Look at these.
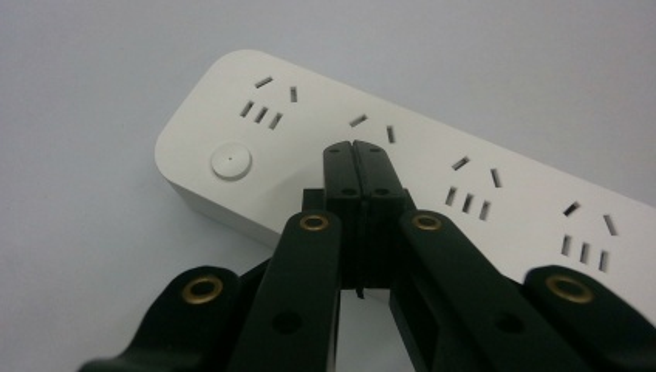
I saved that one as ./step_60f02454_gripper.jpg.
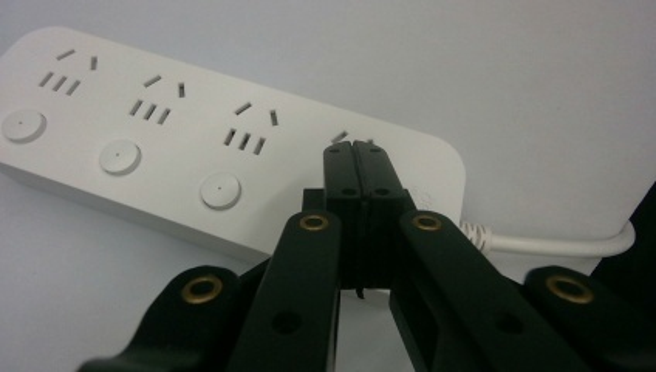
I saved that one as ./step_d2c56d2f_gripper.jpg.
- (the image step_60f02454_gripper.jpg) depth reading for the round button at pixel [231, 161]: 12.3 cm
